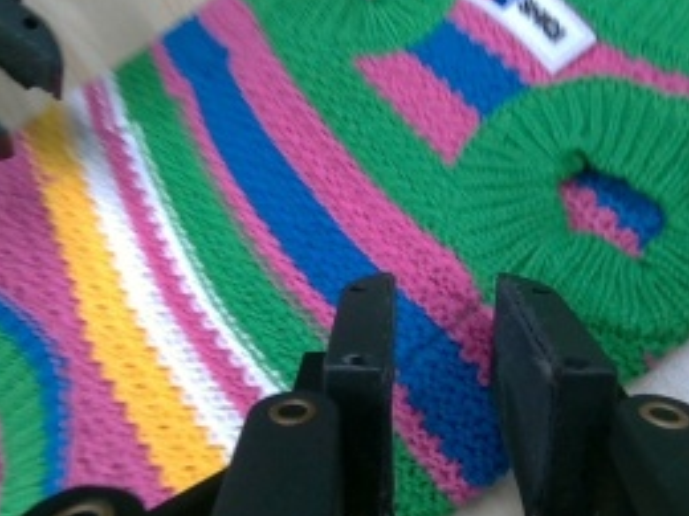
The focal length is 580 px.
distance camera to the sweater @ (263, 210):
0.15 meters
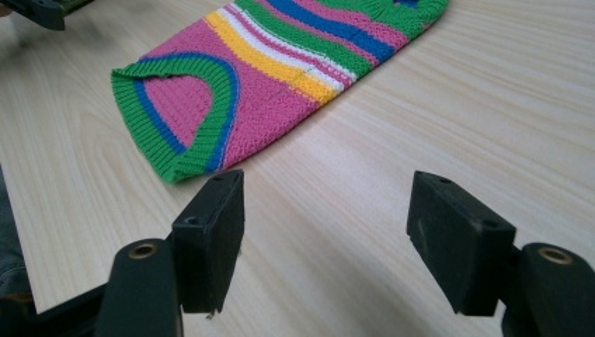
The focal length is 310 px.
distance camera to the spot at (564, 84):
0.16 meters
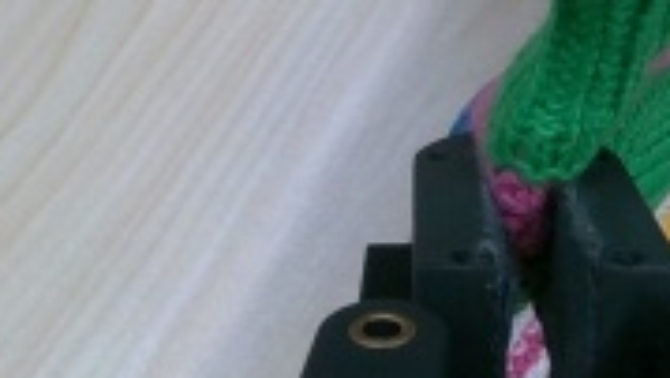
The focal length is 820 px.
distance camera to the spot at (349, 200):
0.23 meters
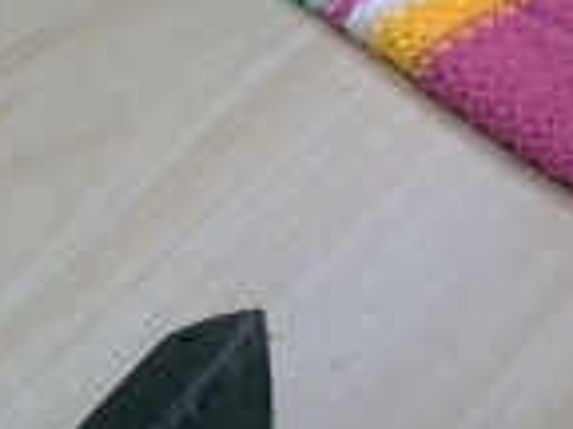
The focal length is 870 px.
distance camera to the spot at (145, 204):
0.17 meters
